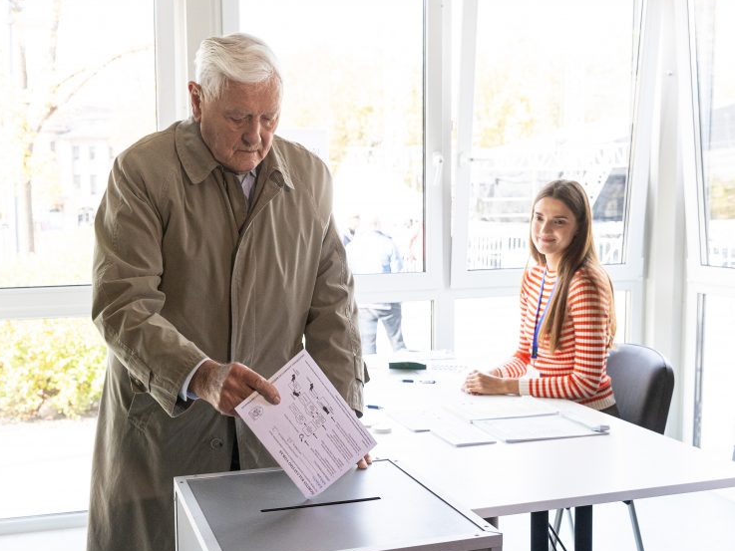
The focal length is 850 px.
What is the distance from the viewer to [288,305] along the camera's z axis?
5.54ft

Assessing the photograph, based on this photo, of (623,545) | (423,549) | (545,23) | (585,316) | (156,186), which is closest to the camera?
(423,549)

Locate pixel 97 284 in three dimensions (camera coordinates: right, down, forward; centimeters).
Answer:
(-49, 2, 153)

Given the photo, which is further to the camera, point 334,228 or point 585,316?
point 585,316

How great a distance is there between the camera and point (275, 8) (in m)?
3.45

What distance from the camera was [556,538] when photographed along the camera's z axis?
7.61 ft

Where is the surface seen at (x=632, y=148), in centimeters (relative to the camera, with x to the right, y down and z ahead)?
(124, -59, 401)

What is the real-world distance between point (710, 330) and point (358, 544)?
10.3ft

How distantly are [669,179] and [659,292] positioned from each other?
527mm

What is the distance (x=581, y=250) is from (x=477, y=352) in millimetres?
1446

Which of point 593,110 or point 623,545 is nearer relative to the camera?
point 623,545

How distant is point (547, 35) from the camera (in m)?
3.81

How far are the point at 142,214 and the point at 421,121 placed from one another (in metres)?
2.29

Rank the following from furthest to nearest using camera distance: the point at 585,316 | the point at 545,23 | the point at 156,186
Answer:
the point at 545,23 > the point at 585,316 > the point at 156,186

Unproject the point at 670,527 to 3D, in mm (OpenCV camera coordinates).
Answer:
(1177, 980, 3318)

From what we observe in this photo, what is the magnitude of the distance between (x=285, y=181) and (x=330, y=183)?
164 mm

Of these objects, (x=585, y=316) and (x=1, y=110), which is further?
(x=1, y=110)

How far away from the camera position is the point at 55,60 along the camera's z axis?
3.25 m

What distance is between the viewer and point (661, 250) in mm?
4033

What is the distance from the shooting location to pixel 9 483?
11.2 ft

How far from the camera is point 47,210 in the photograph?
3300mm

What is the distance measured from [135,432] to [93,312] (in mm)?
275

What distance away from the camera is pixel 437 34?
3616mm
